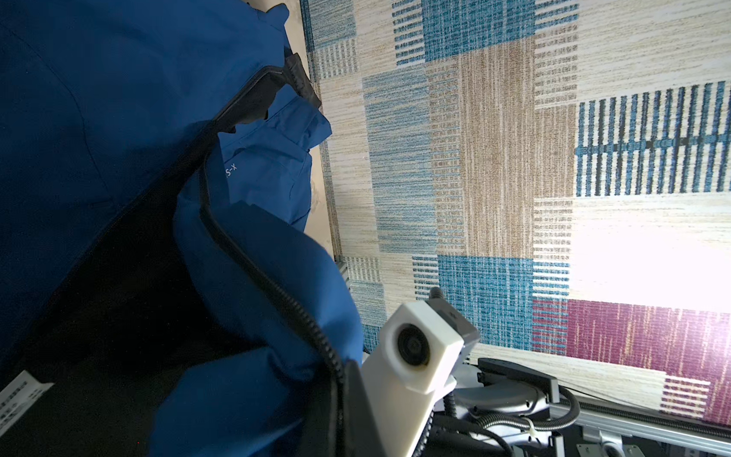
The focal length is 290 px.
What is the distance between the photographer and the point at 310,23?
65.2 centimetres

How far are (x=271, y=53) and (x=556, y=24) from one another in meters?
0.490

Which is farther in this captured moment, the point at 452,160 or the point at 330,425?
the point at 452,160

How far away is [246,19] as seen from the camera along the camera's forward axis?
0.357 m

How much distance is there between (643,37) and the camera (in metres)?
0.486

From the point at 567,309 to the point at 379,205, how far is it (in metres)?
0.444

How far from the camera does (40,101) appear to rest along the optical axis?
0.178 m

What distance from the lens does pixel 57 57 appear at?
0.182m

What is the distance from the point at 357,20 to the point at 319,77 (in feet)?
0.472

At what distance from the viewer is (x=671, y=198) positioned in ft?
1.757

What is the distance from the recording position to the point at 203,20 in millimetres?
295

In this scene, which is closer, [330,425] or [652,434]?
[330,425]

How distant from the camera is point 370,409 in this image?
76 millimetres

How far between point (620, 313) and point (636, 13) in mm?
493

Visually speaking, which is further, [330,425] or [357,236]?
[357,236]

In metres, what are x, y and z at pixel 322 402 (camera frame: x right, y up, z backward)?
(-0.012, -0.043, -0.079)

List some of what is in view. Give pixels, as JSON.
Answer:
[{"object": "black zipper teeth", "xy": [256, 269]}]

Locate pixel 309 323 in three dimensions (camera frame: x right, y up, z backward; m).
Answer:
(-0.018, -0.027, -0.091)
